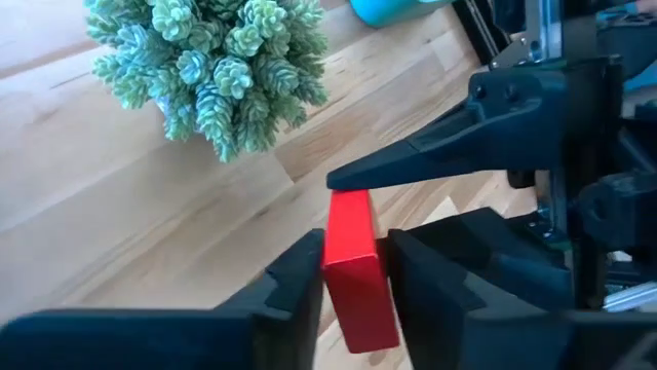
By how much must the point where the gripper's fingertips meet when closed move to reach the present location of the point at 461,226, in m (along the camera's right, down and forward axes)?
(0.049, -0.002, 0.041)

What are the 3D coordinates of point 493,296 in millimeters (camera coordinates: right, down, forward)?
(31, 21, 64)

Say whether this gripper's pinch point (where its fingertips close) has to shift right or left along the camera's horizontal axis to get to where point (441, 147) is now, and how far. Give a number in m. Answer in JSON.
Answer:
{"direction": "right", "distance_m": 0.028}

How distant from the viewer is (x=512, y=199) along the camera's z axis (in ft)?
1.69

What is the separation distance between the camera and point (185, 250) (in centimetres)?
27.0

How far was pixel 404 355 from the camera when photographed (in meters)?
0.37

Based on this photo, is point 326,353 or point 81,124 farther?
point 326,353

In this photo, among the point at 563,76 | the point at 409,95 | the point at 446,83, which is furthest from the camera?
the point at 446,83

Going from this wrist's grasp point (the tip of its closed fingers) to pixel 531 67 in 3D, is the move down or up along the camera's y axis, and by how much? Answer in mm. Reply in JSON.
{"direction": "up", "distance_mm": 60}

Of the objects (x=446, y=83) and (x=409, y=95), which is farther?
(x=446, y=83)

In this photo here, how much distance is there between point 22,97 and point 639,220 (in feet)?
1.12

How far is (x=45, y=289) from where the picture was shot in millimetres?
223

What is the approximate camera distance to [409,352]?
0.09 meters

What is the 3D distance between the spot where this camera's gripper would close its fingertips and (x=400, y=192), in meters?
0.30

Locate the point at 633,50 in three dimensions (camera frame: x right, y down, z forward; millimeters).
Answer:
(341, -154, 370)

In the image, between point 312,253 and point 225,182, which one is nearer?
point 312,253

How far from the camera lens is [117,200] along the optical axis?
9.86 inches

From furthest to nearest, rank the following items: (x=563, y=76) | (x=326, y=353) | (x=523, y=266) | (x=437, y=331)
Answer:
(x=326, y=353), (x=523, y=266), (x=563, y=76), (x=437, y=331)

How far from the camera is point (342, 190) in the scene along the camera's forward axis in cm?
13.0

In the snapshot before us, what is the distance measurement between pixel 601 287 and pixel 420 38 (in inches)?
15.97

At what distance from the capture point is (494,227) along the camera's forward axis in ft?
0.48

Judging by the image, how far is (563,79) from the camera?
0.10 meters

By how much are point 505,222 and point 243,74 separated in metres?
0.15

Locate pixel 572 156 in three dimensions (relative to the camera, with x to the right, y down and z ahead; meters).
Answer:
(0.084, -0.011, 0.115)

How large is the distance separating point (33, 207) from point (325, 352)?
265 mm

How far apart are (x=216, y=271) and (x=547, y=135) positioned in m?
0.26

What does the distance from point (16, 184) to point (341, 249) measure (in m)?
0.25
